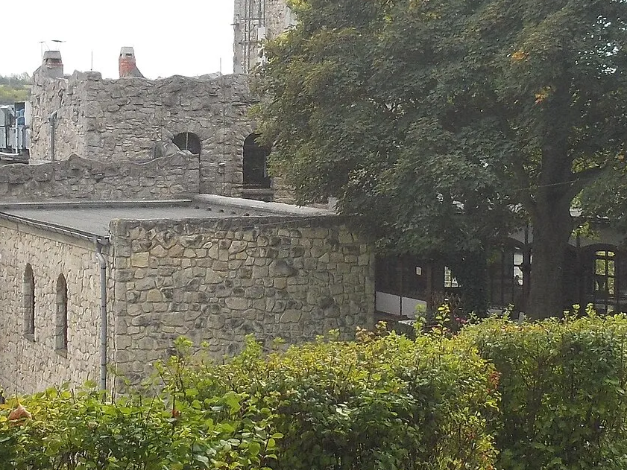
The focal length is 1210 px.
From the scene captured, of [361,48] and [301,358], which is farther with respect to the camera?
[361,48]

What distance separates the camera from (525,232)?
23.4 meters

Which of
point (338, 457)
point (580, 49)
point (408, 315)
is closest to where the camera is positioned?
point (338, 457)

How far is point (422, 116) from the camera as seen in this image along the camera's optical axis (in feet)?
61.9

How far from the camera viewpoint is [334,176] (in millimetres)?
19970

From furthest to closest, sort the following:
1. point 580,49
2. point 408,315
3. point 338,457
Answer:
point 408,315 → point 580,49 → point 338,457

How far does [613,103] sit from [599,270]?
8.77 m

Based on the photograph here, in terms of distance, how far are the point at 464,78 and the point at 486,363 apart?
10054mm

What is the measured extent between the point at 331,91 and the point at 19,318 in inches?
297

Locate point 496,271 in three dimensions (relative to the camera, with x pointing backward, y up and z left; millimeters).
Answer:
(-25271, -736, -3769)

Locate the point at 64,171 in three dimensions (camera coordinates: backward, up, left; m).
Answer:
(-25.41, 1.34, 5.28)

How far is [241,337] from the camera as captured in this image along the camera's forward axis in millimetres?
19332

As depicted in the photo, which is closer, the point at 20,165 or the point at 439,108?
the point at 439,108

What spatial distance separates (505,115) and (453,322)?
3.46 meters

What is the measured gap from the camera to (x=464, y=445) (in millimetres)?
8225

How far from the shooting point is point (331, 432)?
7.04m

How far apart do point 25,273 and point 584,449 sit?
14.4 m

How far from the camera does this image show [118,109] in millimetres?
30320

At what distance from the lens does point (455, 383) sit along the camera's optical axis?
7.82 meters

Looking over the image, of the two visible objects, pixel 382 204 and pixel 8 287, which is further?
pixel 8 287

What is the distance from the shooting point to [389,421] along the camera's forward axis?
7172 mm

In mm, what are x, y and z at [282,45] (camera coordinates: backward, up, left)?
(-21107, 3329, 538)

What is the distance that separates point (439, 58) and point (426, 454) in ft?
39.6
